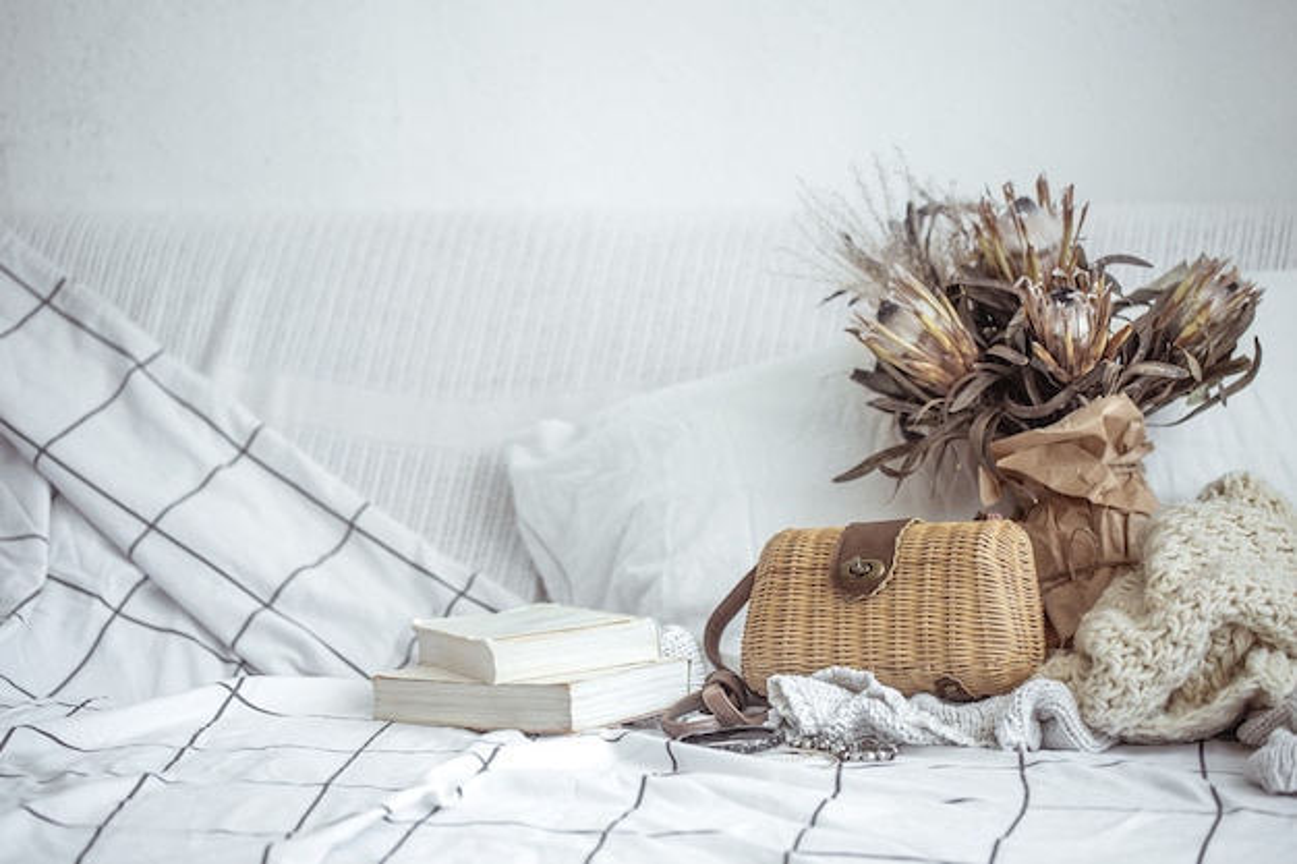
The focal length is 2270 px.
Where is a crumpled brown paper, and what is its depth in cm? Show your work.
Pixel: (1078, 502)
Edges: (1065, 645), (1090, 402)
Size in the image = √((1090 − 1065)² + (645 − 402)²) = 244 px
Real size ≈ 18.7 cm
Distance = focal length × real size ÷ size in the image = 2270 × 18.7 ÷ 244 = 174.0 cm
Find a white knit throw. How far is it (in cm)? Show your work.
Pixel: (925, 713)
Edges: (771, 701), (1111, 742)
Size in the image = √((1111 − 771)² + (742 − 701)²) = 342 px
Real size ≈ 24.4 cm
Distance = focal length × real size ÷ size in the image = 2270 × 24.4 ÷ 342 = 162.0 cm
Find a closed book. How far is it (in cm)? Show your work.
Pixel: (531, 699)
Edges: (373, 703), (688, 686)
Size in the image = √((688 − 373)² + (703 − 686)²) = 315 px
Real size ≈ 23.8 cm
Distance = focal length × real size ÷ size in the image = 2270 × 23.8 ÷ 315 = 171.5 cm
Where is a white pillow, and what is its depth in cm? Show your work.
Pixel: (707, 485)
Edges: (525, 535), (889, 432)
Size in the image = √((889 − 525)² + (535 − 432)²) = 378 px
Real size ≈ 32.8 cm
Distance = focal length × real size ÷ size in the image = 2270 × 32.8 ÷ 378 = 197.0 cm
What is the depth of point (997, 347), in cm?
176.7
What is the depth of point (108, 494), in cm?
204.3
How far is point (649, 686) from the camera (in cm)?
173.9
